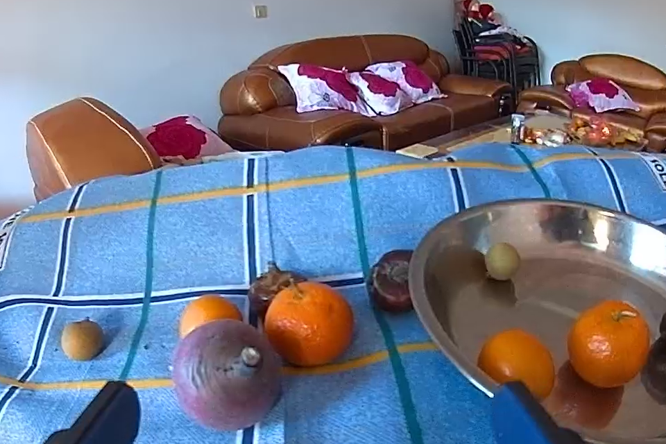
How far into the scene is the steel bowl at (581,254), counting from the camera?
About 0.284 metres.
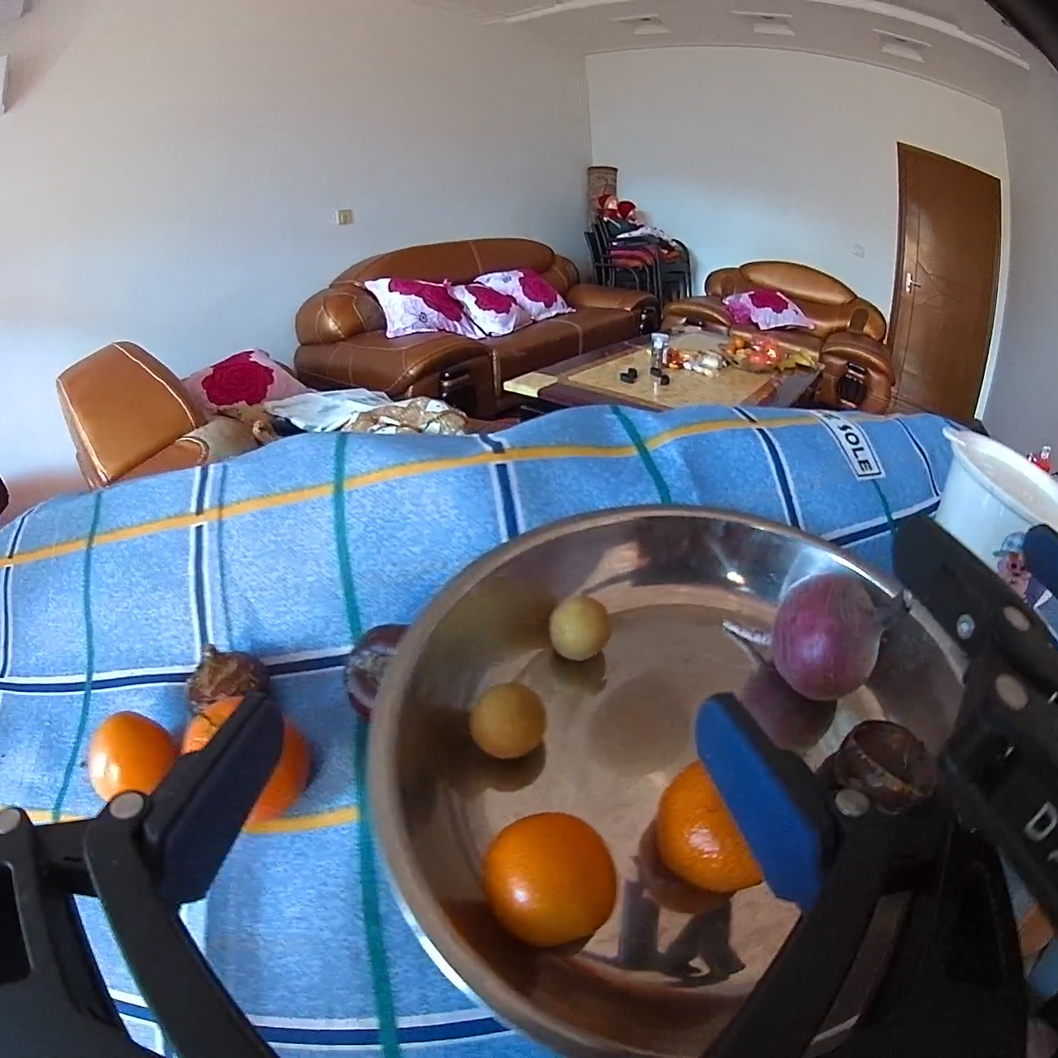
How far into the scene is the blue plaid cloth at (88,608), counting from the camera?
About 0.209 metres.
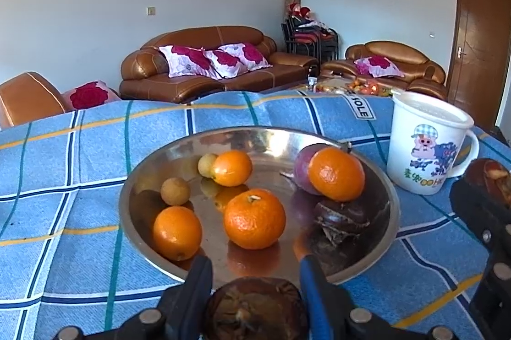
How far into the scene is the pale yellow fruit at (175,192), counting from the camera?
About 0.250 metres.
